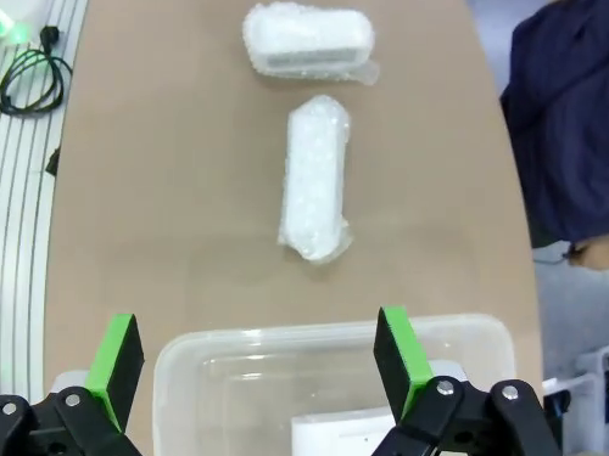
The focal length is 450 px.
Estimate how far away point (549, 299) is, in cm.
124.4
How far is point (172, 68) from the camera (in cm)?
58.5
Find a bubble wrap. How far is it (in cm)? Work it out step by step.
Location: (314, 229)
Edges: (285, 179), (342, 179)
Span in pixels = 342 - 285 = 57 px
Actual span: about 5.7 cm
Distance = focal length * actual span / span in pixels = 450 * 5.7 / 57 = 45.0 cm
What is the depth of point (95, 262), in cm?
50.9
